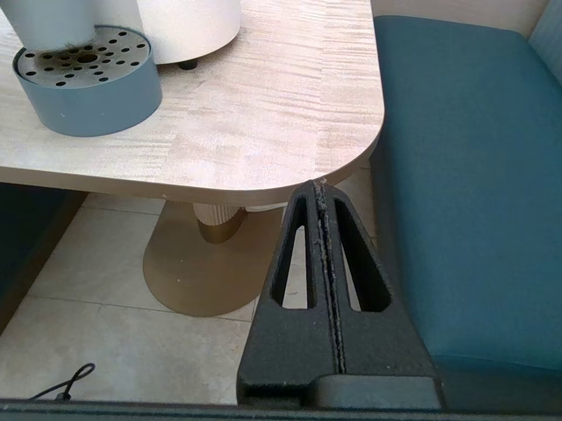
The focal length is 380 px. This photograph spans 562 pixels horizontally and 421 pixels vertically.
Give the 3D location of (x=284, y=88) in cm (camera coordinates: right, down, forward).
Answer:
(0.4, -13.4, 41.8)

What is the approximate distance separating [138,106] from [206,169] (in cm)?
9.9

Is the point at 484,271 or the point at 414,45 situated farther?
the point at 414,45

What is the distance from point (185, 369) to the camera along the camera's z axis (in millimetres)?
939

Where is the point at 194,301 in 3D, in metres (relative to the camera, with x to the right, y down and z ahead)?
(-0.239, 0.250, 1.042)

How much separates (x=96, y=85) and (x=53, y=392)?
0.87 metres

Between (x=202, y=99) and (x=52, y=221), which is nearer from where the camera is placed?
(x=202, y=99)

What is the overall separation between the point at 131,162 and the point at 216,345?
75.8cm

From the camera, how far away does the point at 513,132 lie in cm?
89.0

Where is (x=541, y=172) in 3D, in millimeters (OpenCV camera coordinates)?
(562, -82, 806)

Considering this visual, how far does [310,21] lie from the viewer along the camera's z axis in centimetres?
53.2

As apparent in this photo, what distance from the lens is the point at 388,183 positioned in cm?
84.4

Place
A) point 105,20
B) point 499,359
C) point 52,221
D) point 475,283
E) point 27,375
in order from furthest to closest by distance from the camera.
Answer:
point 52,221, point 27,375, point 475,283, point 499,359, point 105,20

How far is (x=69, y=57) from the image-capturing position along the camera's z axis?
0.35 m

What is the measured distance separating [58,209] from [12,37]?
753 mm

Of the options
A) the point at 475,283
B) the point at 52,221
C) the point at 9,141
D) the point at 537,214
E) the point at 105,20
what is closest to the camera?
the point at 9,141

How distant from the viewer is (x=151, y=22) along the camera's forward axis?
0.38m

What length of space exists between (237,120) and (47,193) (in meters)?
0.91

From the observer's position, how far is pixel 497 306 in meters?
0.60

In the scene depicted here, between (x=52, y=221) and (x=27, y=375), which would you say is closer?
(x=27, y=375)

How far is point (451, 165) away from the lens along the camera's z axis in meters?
0.80

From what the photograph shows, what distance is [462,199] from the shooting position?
2.429 ft

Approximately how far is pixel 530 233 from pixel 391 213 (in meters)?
0.25
